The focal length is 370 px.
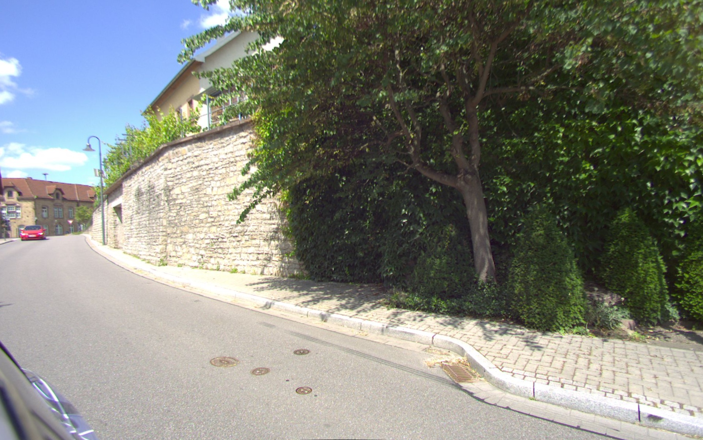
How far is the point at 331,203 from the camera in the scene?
26.6 ft

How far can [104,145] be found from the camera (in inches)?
879

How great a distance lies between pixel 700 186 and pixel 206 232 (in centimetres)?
1091

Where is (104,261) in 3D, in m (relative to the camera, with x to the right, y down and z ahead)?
(-10.45, 1.82, 15.82)

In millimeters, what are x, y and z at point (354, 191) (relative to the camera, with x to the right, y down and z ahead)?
(166, -535, 7502)

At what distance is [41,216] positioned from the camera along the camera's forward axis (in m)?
79.4

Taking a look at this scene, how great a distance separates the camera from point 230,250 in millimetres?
10208

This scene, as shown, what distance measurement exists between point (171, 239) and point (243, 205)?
389cm

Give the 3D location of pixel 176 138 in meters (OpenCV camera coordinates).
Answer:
(-6.44, -2.97, 13.86)

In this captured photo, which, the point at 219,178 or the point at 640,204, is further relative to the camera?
the point at 219,178

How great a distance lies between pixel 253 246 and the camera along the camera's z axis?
9654 millimetres

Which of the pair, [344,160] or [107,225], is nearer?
[344,160]

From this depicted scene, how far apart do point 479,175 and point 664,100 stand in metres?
2.28

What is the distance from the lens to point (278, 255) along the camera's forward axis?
9.11 m

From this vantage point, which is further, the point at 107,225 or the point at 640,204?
the point at 107,225

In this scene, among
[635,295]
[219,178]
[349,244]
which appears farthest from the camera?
[219,178]

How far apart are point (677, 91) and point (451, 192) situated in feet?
10.3

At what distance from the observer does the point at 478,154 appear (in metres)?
6.83

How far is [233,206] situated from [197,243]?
200 cm

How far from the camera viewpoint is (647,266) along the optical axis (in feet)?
15.9

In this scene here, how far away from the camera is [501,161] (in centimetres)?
664

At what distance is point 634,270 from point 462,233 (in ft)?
7.43

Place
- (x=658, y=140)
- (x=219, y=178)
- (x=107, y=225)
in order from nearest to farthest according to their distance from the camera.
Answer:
(x=658, y=140), (x=219, y=178), (x=107, y=225)
